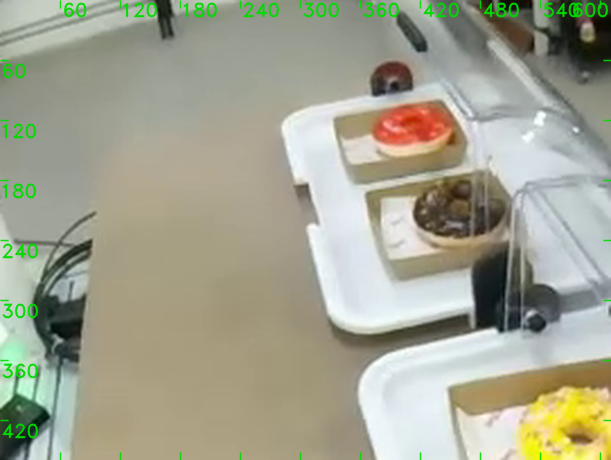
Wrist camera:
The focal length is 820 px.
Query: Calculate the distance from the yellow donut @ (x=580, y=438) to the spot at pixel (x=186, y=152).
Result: about 0.692 meters
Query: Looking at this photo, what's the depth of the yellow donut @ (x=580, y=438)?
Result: about 0.568 meters
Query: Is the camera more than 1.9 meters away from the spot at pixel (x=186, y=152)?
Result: nope
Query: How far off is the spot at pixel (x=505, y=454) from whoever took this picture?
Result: about 0.577 meters
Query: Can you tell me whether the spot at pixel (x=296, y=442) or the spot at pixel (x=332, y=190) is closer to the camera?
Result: the spot at pixel (x=296, y=442)
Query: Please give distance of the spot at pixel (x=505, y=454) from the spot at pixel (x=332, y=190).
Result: about 0.421 meters
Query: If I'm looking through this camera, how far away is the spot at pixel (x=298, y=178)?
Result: about 0.930 meters
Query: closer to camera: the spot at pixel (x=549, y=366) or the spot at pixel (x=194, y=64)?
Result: the spot at pixel (x=549, y=366)
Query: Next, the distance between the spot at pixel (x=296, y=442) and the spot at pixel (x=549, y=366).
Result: about 0.214 meters
